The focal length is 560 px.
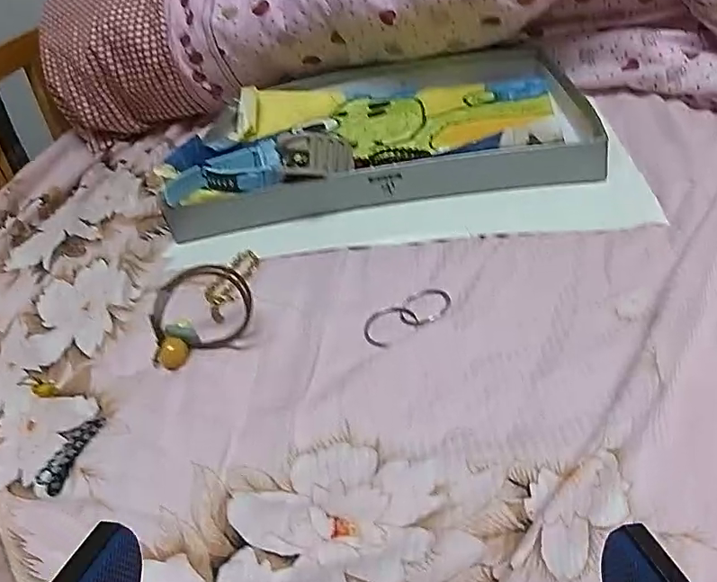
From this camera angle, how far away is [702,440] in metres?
0.194

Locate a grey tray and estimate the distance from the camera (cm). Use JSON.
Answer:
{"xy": [380, 189], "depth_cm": 40.0}

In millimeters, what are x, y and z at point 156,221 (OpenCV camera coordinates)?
(-175, -64, 459)

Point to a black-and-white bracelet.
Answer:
[67, 454]

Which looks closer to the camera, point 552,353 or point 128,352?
point 552,353

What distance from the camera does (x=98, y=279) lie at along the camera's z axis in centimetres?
42.8

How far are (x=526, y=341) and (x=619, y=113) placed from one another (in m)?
0.326

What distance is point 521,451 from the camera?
218 millimetres

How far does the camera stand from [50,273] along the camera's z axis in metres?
0.435

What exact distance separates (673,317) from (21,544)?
0.356 meters

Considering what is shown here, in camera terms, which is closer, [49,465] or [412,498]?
[412,498]

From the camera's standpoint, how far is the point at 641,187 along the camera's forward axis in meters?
0.363

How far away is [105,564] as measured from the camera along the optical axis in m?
0.088

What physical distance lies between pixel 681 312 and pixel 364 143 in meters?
0.335

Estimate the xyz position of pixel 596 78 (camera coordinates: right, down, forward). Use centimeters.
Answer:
(24.2, -22.7, 50.7)

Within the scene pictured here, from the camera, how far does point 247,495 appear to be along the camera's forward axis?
0.234m

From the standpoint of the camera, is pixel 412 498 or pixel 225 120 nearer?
pixel 412 498

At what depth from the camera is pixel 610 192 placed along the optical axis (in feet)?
1.204

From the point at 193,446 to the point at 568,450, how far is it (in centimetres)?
17.9

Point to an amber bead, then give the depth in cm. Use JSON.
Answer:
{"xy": [173, 353], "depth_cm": 31.1}
